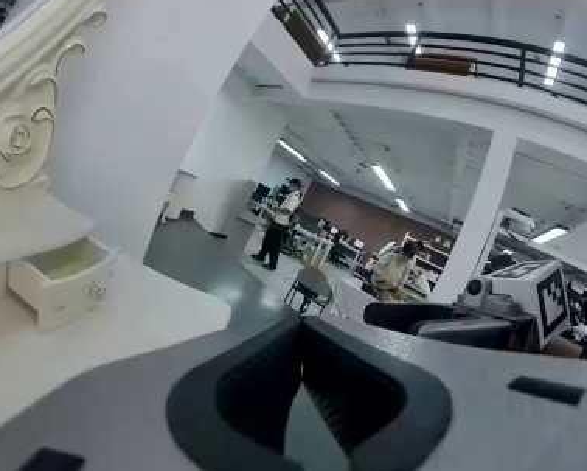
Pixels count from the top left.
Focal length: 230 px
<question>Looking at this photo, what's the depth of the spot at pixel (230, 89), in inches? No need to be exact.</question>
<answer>Its depth is about 121 in.</answer>
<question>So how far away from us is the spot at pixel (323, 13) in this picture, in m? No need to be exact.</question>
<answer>The camera is 2.41 m from the spot at pixel (323, 13).</answer>
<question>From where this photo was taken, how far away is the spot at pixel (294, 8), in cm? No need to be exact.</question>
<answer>Roughly 219 cm.</answer>
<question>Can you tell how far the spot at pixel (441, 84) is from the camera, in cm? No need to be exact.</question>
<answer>Its depth is about 176 cm.</answer>
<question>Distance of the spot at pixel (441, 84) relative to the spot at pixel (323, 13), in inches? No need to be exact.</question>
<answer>My estimate is 81 in.</answer>
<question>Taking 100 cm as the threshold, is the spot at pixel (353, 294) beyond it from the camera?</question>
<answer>yes</answer>
